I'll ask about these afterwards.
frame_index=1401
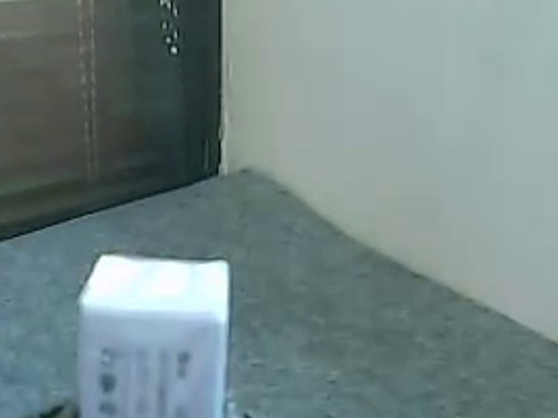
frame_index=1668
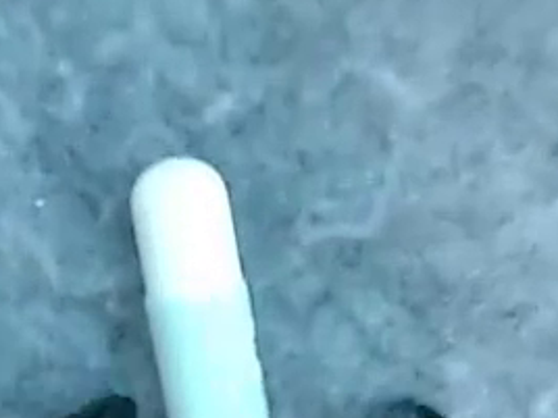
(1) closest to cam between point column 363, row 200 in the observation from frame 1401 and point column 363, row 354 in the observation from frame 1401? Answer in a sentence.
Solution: That would be point column 363, row 354 in the observation from frame 1401.
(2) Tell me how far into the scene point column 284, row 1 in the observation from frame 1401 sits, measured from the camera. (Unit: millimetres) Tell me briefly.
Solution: 628 millimetres or so.
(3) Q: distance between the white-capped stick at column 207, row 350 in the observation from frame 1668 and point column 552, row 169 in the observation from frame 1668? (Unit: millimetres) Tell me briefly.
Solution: Around 46 millimetres, point to point.
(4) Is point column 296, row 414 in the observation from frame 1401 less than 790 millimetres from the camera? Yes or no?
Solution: Yes
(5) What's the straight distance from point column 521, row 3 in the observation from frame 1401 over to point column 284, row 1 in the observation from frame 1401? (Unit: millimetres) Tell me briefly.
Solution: approx 187 millimetres
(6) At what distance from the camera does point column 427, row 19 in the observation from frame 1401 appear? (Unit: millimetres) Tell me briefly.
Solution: Around 537 millimetres.
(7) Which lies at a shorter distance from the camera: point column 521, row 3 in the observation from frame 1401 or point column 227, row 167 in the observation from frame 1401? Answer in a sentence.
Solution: Point column 521, row 3 in the observation from frame 1401 sits closer.
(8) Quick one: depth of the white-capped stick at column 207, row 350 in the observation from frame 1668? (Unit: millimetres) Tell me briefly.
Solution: Close to 109 millimetres.
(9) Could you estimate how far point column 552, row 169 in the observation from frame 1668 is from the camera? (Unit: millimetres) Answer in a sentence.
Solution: It's about 113 millimetres away.
